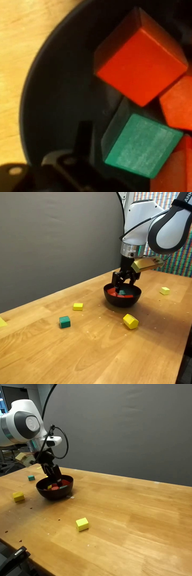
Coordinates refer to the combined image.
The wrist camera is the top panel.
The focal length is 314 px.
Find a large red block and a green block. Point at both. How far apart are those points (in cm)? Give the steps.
Large red block: at (142, 66), depth ≈ 16.6 cm
Green block: at (142, 145), depth ≈ 19.4 cm
Gap in the image plane ≈ 4.5 cm
Depth gap = 19.4 - 16.6 = 2.8 cm
Distance = √(gap in the image plane² + depth gap²) = √(4.5² + 2.8²) = 5.3 cm
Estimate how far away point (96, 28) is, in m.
0.170
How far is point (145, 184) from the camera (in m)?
0.216
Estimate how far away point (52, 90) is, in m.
0.179
